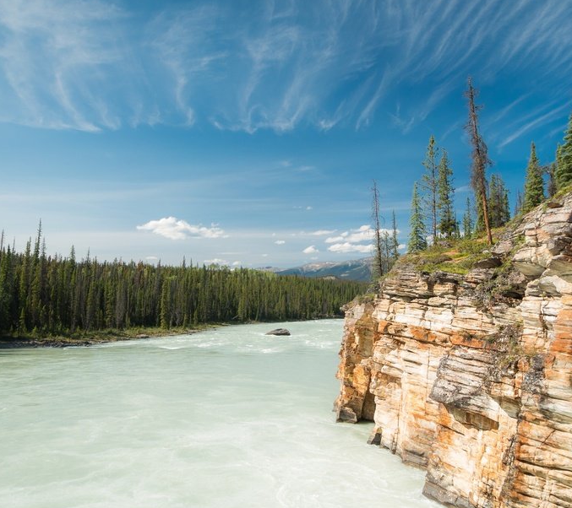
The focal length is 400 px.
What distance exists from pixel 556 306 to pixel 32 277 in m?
89.3

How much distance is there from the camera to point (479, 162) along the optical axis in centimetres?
2640

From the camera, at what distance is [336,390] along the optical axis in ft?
101

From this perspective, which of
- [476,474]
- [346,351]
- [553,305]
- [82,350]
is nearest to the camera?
[553,305]

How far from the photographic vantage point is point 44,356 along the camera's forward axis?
52716mm

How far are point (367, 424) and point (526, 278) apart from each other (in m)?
12.8

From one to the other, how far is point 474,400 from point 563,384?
365cm

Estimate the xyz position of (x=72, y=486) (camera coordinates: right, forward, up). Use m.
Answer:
(-7.94, 15.05, -8.62)

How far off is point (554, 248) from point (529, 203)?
46.4 m

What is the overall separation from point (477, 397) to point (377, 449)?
717cm

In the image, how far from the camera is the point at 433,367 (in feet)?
53.0

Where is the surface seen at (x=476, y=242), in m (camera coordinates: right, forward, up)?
(13.55, 28.91, 0.85)

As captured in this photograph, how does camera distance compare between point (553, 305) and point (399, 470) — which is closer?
point (553, 305)

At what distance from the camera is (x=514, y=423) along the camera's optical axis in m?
11.9

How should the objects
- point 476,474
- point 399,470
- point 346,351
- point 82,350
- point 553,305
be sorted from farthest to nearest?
1. point 82,350
2. point 346,351
3. point 399,470
4. point 476,474
5. point 553,305

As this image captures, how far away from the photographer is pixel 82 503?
1386 cm

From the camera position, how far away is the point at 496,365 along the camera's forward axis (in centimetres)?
1282

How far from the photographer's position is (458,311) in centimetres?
1529

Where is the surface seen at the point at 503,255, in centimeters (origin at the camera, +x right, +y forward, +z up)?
(823, 1539, -3)

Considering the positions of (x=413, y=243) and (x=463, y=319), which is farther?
(x=413, y=243)

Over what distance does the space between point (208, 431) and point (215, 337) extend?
56.9 m

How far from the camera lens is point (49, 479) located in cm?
1560

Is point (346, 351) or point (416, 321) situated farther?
point (346, 351)
